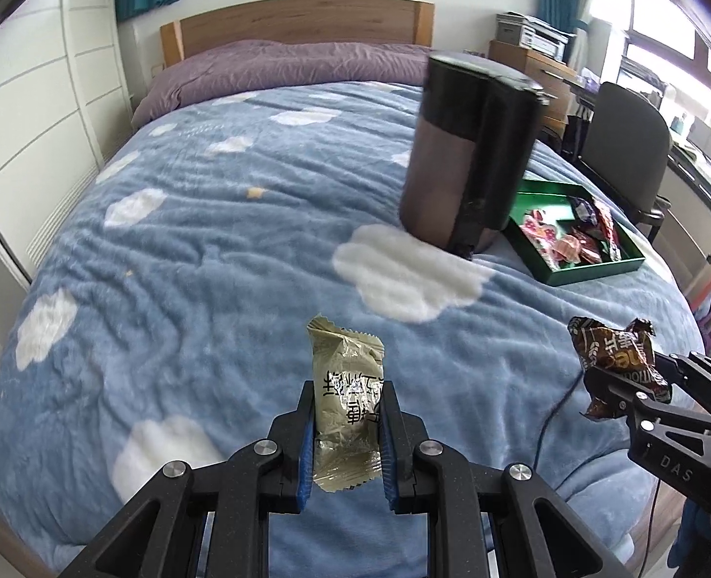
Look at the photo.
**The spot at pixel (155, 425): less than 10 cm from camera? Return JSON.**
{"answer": false}

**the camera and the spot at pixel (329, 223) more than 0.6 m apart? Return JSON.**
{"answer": false}

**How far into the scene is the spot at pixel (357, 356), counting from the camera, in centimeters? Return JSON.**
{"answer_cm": 10.2}

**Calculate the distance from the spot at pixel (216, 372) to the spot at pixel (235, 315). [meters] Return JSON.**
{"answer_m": 0.064}

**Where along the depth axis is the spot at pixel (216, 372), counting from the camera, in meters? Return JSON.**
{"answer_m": 0.256}

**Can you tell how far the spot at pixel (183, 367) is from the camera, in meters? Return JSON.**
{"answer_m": 0.255}

